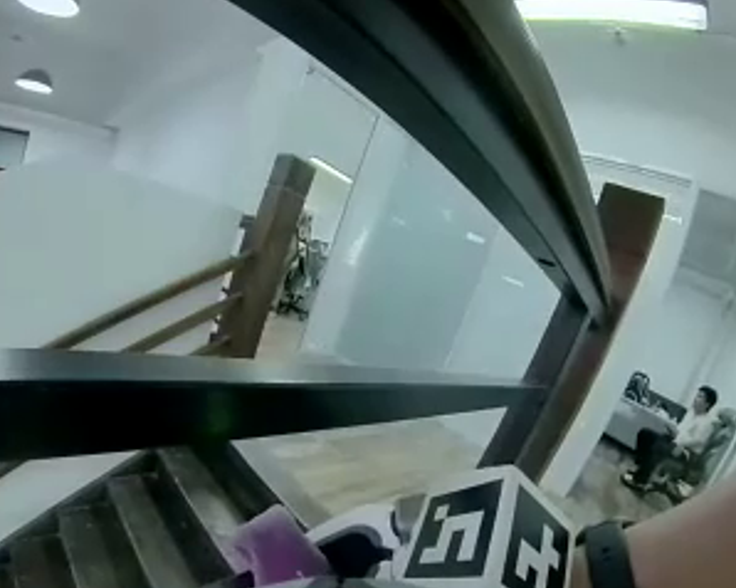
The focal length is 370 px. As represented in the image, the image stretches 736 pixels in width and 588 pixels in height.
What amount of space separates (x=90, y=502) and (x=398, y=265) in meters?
3.013

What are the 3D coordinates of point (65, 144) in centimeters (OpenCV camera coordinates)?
(-486.1, -280.7, 521.6)

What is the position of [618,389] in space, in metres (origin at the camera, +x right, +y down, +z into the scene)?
(1.646, 0.533, 2.176)

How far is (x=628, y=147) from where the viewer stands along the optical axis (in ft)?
8.091

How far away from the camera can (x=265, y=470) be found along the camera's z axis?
1.320 m

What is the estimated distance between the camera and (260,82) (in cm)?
254.6

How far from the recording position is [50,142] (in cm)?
505.2

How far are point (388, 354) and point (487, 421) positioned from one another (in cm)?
112.4

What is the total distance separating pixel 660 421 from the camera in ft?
13.653

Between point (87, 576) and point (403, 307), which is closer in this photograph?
point (87, 576)

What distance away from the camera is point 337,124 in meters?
3.267

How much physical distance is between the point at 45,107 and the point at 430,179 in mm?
6052

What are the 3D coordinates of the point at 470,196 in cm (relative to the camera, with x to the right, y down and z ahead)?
(86.0, -84.0, 323.4)

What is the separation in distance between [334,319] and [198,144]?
1983 mm

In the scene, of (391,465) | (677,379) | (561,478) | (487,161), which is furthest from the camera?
(677,379)

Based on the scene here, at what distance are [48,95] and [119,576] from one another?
6869 millimetres

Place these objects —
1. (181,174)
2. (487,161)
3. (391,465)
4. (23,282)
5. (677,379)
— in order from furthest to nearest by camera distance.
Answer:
(677,379), (181,174), (391,465), (23,282), (487,161)

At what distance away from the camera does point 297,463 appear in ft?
4.909

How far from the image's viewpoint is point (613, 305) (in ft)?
2.554

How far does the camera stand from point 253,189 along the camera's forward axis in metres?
2.685

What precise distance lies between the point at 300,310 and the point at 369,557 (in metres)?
5.223

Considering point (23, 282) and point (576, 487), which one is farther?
point (576, 487)

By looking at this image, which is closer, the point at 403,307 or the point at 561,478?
the point at 561,478
